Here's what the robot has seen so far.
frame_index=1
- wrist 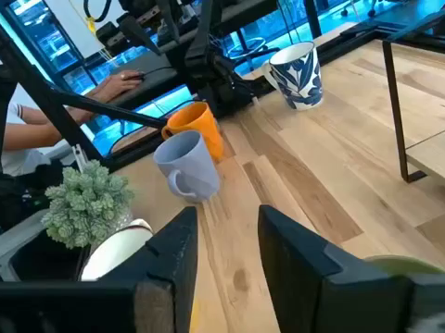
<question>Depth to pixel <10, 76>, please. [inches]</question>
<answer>Depth: 24 inches.</answer>
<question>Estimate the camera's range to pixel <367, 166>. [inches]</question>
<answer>Around 17 inches.</answer>
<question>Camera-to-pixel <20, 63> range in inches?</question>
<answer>About 23 inches from the camera.</answer>
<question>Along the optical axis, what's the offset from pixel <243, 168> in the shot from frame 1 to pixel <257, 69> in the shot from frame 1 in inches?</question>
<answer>About 12 inches further away.</answer>
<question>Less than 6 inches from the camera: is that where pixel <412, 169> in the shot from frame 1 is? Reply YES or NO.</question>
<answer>NO</answer>
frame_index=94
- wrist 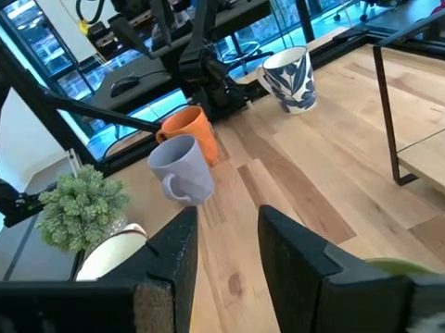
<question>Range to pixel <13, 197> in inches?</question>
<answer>Its depth is about 29 inches.</answer>
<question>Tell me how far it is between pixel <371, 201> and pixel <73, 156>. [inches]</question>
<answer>24 inches</answer>
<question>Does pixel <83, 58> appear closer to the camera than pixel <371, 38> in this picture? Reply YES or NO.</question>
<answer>NO</answer>
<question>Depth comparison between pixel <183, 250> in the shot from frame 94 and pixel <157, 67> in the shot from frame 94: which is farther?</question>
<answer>Pixel <157, 67> in the shot from frame 94 is farther.</answer>
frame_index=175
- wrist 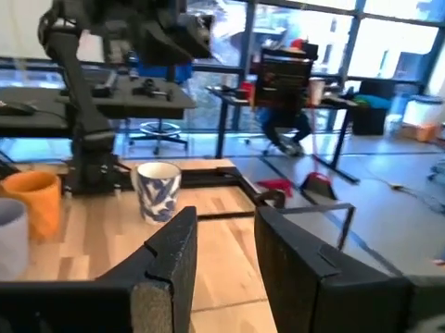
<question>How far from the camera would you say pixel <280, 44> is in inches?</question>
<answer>Roughly 142 inches from the viewpoint.</answer>
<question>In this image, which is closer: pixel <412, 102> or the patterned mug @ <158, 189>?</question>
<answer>the patterned mug @ <158, 189></answer>
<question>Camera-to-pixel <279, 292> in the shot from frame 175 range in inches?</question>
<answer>I'd say 3 inches.</answer>
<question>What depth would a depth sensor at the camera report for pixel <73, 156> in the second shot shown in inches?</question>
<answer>Approximately 27 inches.</answer>
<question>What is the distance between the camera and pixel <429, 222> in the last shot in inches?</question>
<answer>Approximately 98 inches.</answer>
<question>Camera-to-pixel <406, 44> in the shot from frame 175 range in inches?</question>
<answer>Roughly 156 inches from the viewpoint.</answer>
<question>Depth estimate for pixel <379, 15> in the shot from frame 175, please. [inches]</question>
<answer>146 inches.</answer>
